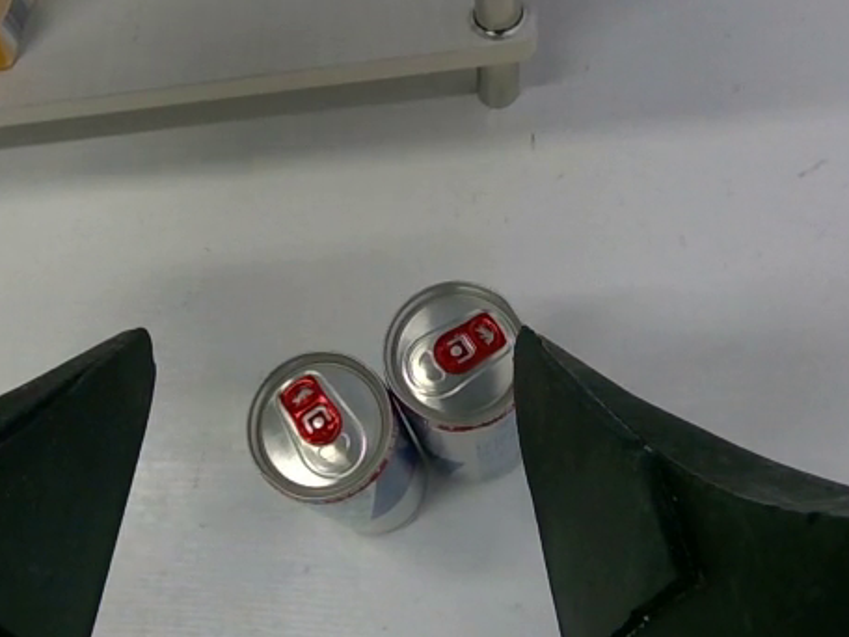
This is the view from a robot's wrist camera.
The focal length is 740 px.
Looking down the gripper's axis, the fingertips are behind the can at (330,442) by 3 centimetres.
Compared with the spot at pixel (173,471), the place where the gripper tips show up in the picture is higher.
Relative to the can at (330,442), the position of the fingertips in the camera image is higher.
